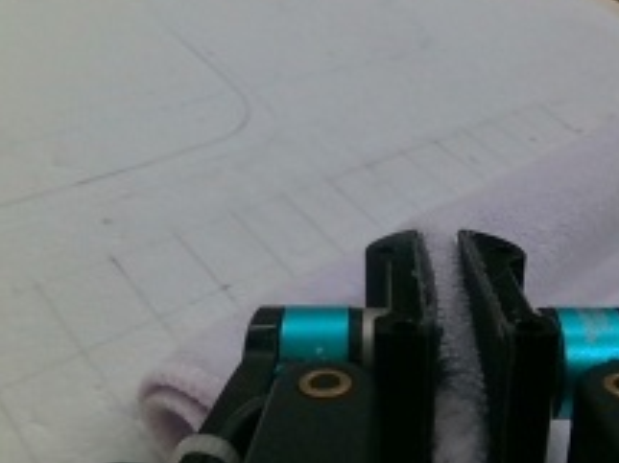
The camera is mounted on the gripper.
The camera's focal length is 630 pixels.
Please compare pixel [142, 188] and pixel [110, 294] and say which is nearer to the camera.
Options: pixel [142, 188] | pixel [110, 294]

pixel [110, 294]

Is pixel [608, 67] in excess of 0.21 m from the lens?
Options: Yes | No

Yes

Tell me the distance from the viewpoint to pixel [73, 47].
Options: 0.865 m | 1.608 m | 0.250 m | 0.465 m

0.250 m

